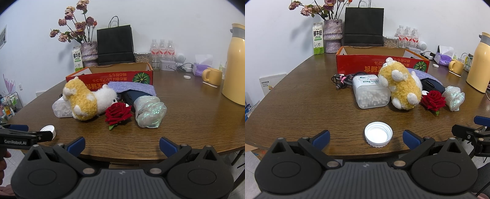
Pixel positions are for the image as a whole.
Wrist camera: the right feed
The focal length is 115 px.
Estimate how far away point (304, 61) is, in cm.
54.7
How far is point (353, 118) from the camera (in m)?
0.208
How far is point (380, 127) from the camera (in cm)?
17.5
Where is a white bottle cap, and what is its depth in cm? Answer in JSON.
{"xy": [378, 134], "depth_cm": 16.9}
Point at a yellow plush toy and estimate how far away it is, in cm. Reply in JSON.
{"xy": [401, 86], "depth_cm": 19.9}
